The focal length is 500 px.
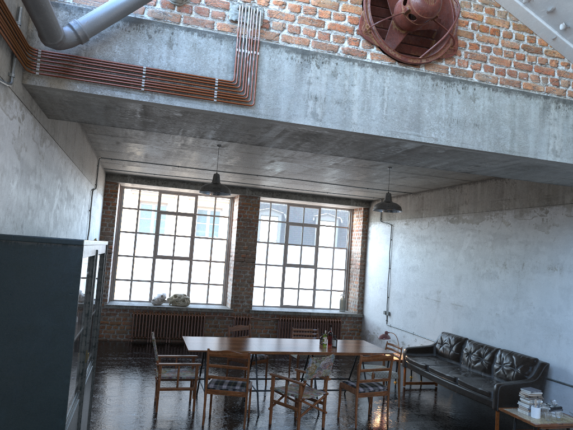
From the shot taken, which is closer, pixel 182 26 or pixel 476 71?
pixel 182 26

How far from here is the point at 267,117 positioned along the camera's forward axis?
13.8ft

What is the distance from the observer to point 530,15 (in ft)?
16.5

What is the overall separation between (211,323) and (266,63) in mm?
9084

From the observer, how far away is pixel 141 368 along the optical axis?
9.20 metres

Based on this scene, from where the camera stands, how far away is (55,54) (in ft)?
12.3

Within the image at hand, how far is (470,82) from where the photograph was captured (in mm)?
4813

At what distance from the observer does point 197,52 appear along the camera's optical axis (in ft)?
13.4

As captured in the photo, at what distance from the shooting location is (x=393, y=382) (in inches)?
374

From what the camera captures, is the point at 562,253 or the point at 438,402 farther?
the point at 438,402

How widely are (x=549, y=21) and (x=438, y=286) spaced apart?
6129 mm

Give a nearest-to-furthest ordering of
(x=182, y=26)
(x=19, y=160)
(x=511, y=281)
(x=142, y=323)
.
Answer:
(x=19, y=160), (x=182, y=26), (x=511, y=281), (x=142, y=323)

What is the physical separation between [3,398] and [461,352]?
7.46m

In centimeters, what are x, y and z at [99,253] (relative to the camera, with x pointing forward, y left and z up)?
(475, 179, -37)

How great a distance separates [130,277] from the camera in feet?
41.0

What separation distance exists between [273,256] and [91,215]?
548cm

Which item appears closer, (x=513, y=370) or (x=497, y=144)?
(x=497, y=144)

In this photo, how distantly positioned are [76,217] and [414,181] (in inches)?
242

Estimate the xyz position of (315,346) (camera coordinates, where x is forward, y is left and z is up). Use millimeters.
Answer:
(7737, -449, -2046)

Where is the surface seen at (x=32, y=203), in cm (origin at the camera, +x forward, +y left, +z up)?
(443, 227, 10)

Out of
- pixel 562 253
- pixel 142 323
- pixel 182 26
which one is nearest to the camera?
pixel 182 26

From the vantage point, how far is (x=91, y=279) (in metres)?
4.27

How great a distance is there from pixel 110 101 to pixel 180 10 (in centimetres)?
97
